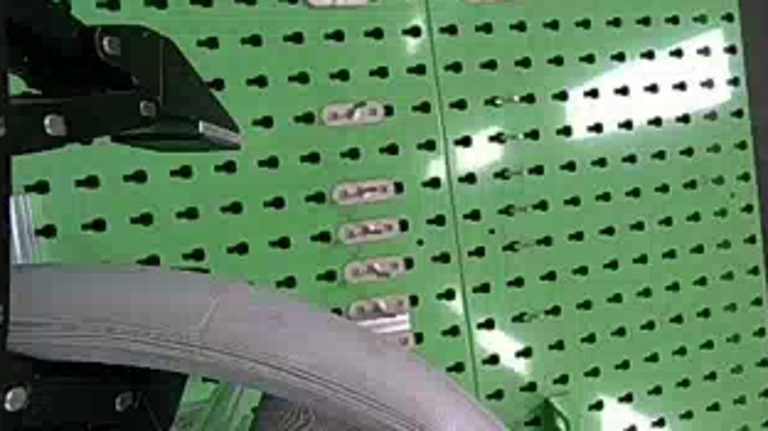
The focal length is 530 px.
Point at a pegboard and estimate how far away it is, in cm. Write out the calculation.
Pixel: (557, 141)
Edges: (33, 214), (756, 214)
Size in pixels = 756 - 33 = 723 px
Real size: about 98.2 cm
Depth = focal length * real size / size in pixels = 530 * 98.2 / 723 = 72.0 cm
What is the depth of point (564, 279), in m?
0.75
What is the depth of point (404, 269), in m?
0.70
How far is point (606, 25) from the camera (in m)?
0.77
